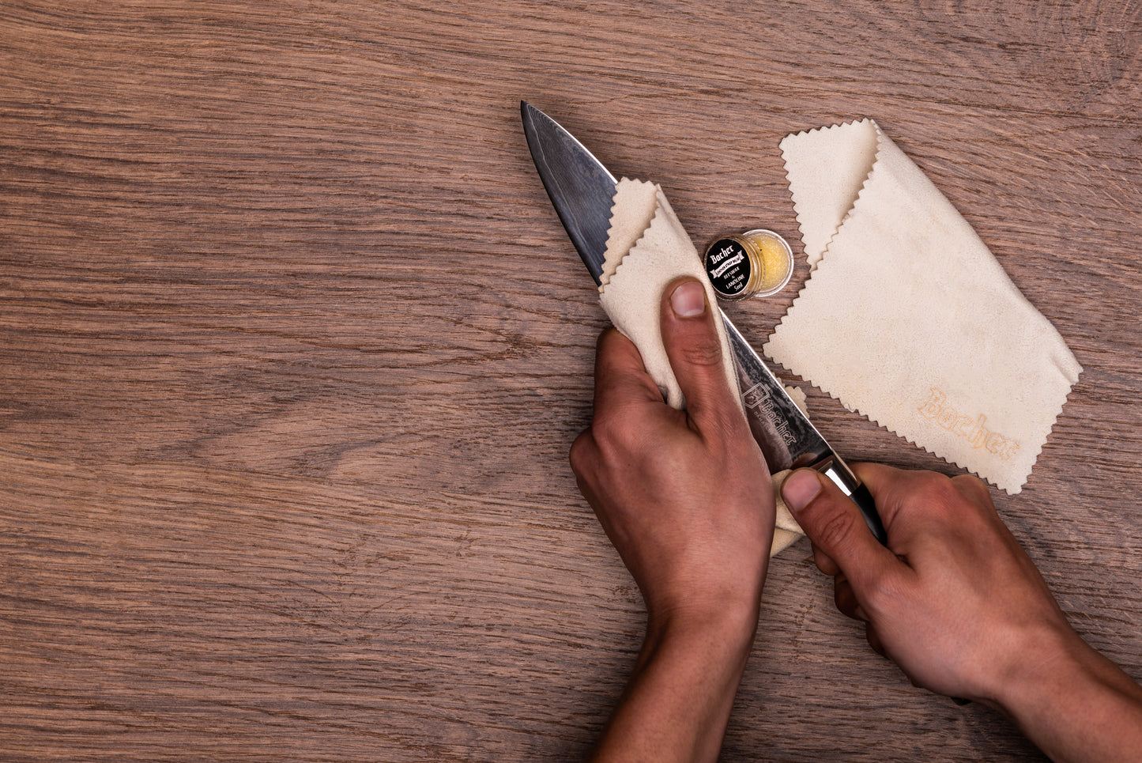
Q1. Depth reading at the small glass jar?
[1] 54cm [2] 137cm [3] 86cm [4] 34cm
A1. [4]

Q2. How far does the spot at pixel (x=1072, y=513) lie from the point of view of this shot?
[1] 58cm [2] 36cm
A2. [2]

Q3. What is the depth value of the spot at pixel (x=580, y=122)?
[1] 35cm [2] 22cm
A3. [1]

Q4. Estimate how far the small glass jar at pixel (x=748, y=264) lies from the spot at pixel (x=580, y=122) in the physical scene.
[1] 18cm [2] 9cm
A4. [2]

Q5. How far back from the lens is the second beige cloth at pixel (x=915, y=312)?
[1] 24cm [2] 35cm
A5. [2]

